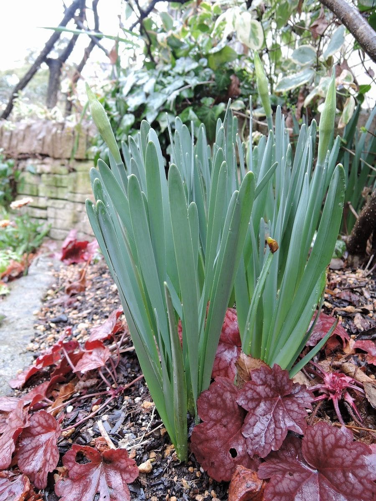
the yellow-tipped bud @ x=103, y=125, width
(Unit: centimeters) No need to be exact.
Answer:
Approximately 1 cm
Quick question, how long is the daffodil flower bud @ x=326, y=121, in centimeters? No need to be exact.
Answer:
Approximately 8 cm
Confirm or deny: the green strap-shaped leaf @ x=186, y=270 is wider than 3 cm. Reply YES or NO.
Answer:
NO
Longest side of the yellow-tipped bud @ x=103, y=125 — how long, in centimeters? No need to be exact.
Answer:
Approximately 7 cm
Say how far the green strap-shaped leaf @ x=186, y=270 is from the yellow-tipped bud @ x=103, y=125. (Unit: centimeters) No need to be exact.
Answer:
Approximately 14 cm
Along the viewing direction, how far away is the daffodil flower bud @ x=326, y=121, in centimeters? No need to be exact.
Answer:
Approximately 36 cm
